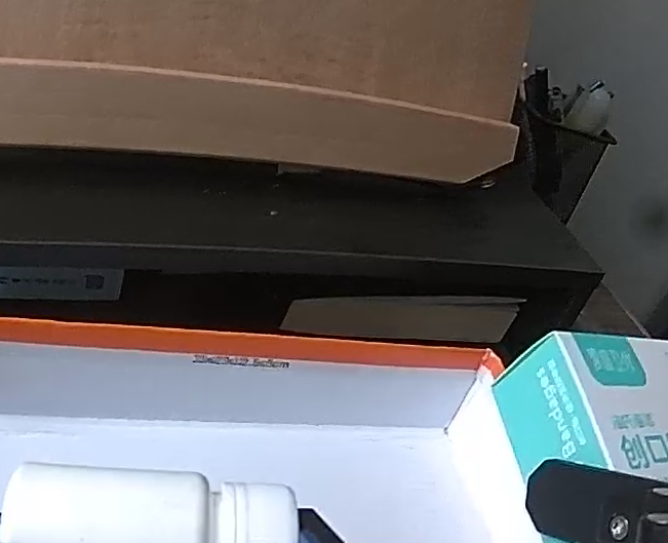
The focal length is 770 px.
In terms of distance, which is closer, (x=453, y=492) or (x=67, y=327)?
(x=67, y=327)

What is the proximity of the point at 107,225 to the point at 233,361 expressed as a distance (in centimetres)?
7.1

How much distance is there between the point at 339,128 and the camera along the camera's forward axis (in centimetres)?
34.5

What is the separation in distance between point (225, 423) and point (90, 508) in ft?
0.608

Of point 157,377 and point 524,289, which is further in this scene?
point 524,289

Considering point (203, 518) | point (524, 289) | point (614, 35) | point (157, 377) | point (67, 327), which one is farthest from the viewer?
point (614, 35)

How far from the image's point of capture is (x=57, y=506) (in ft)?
0.406

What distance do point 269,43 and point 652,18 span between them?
0.417 metres

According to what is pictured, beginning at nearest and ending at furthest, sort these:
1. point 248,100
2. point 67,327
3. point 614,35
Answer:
1. point 67,327
2. point 248,100
3. point 614,35

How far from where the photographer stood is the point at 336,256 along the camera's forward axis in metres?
0.312

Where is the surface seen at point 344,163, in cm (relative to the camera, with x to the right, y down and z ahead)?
(0.6, -4.9, 35.2)

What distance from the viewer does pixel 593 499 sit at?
0.163 m

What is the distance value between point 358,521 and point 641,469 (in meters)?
0.147

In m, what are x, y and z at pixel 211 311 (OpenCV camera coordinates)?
(-0.059, 0.019, 0.365)

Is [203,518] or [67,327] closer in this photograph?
[203,518]

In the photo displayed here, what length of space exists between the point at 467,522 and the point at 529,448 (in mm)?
136

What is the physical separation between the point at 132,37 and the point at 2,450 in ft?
0.575

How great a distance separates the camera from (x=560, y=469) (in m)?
0.175

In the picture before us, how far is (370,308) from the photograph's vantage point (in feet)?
1.233

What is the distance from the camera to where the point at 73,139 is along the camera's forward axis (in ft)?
0.961

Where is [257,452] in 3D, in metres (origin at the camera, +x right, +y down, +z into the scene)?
(-0.030, 0.073, 0.305)

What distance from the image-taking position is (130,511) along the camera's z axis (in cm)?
12.7

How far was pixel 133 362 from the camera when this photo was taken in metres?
0.279
